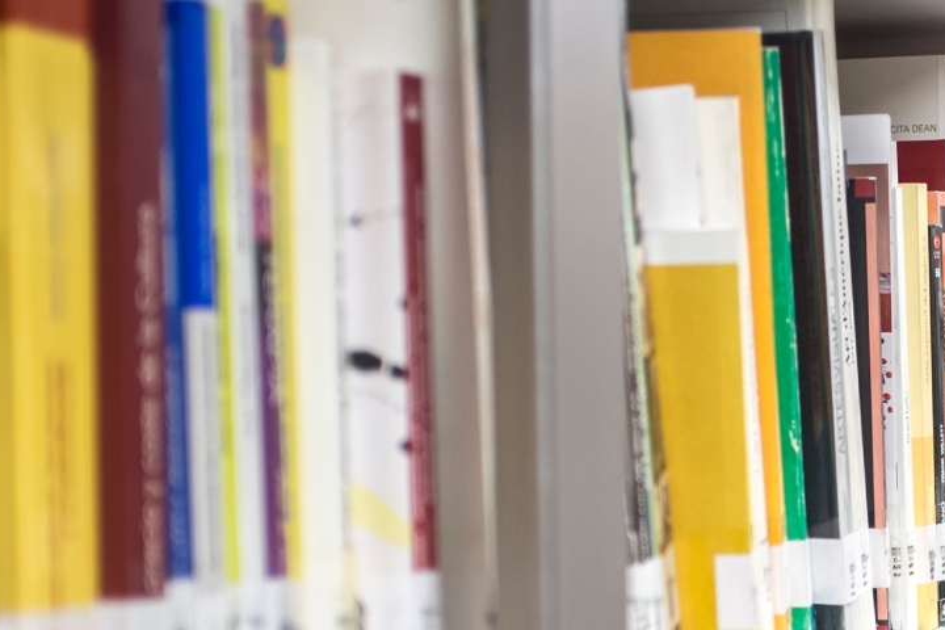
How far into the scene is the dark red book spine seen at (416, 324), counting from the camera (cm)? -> 68.5 centimeters
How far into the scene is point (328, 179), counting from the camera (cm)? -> 66.7 centimeters
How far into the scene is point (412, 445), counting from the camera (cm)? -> 68.4 centimeters
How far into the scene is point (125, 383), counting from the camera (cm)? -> 62.4 centimeters
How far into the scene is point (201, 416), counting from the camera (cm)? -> 63.8 centimeters
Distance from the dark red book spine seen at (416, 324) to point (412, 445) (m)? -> 0.045 meters
